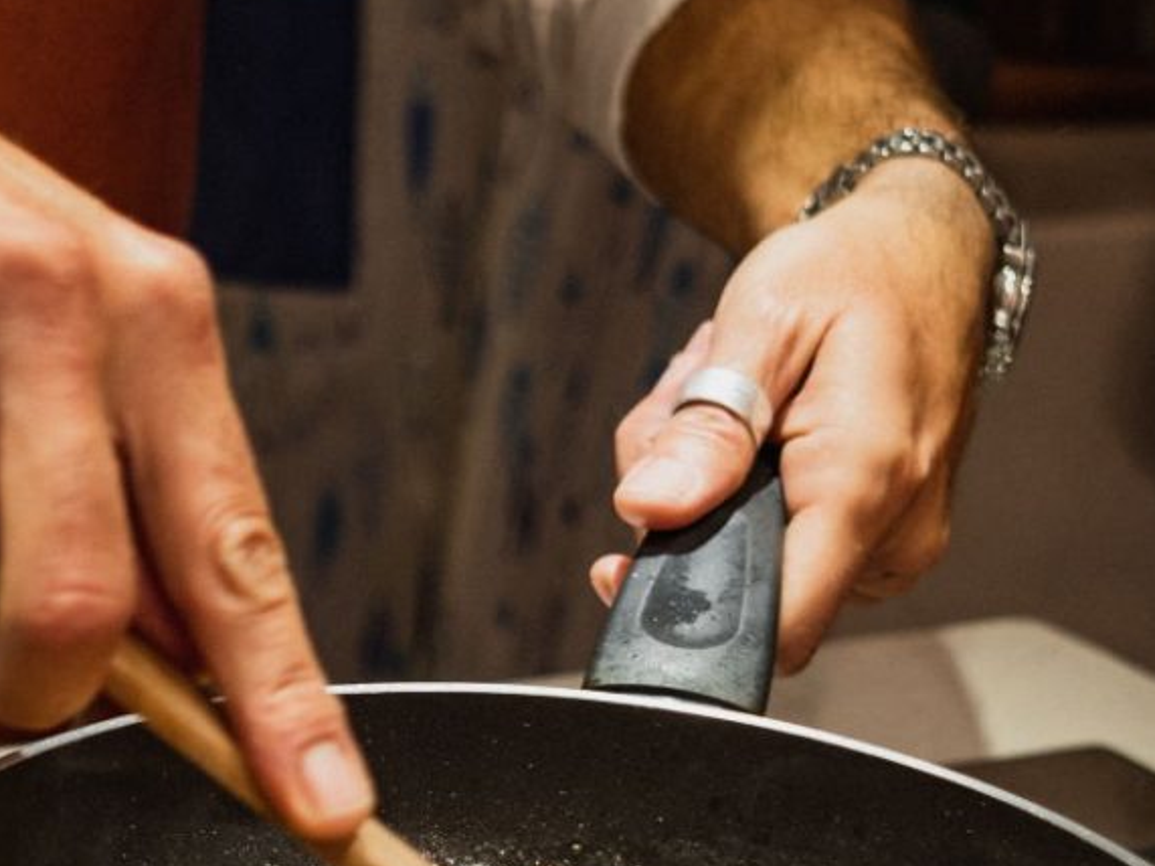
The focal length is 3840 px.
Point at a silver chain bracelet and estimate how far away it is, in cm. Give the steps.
Pixel: (994, 209)
Endpoints: (878, 140), (1024, 330)
Span in the image = sqrt((1024 - 878)^2 + (330 - 140)^2) = 240 px
True span ≈ 6.4 cm
Depth = focal length * true span / span in the image = 3840 * 6.4 / 240 = 102.4 cm
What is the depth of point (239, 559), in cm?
71.8
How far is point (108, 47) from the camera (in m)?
1.095
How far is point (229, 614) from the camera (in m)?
0.719
